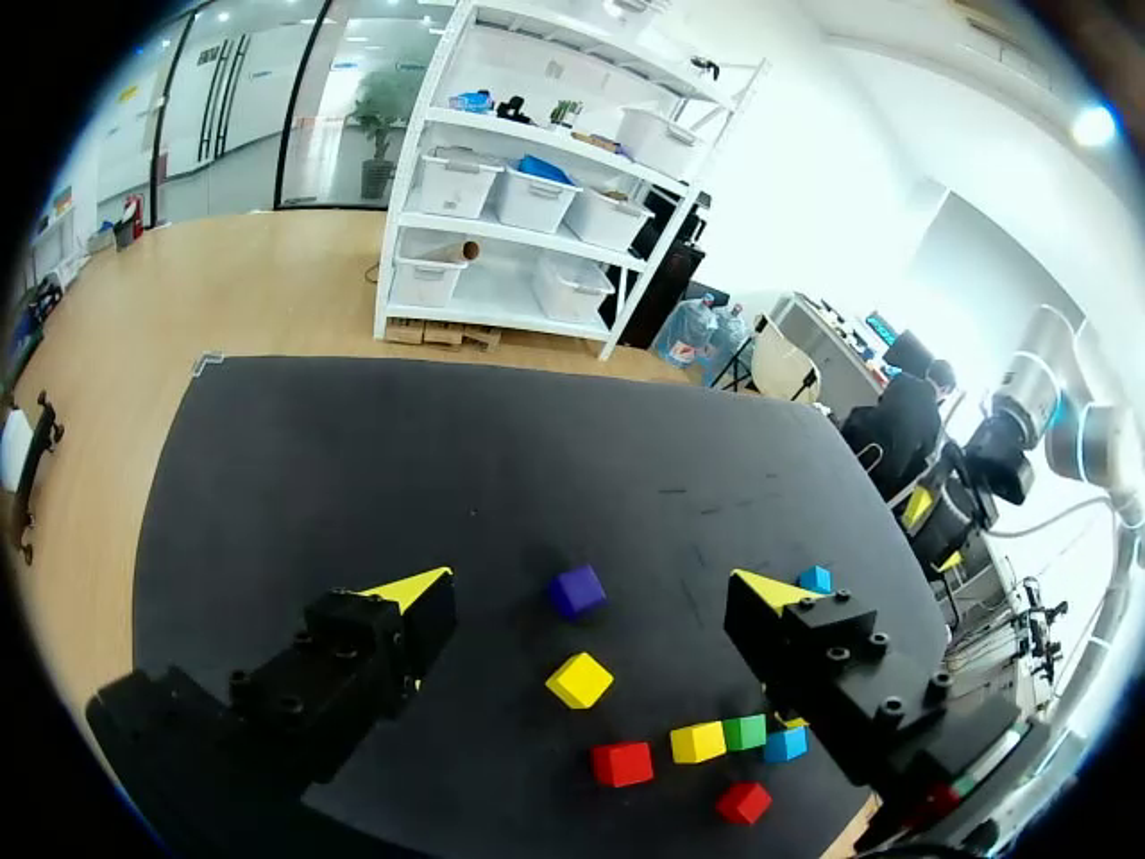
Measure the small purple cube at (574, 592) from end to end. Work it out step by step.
Actual size ≈ 3.6 cm
Edges: (555, 602), (599, 580)
Size in pixels = sqrt((599 - 555)^2 + (602 - 580)^2) = 49 px
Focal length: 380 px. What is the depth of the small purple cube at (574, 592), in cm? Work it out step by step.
Distance from the camera = focal length * actual size / size in pixels = 380 * 3.6 / 49 = 27.9 cm
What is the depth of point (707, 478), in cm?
45.4
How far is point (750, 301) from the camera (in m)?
2.714
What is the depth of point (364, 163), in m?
2.023
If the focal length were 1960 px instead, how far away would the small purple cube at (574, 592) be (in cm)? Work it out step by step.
Distance from the camera = focal length * actual size / size in pixels = 1960 * 3.6 / 49 = 144.0 cm
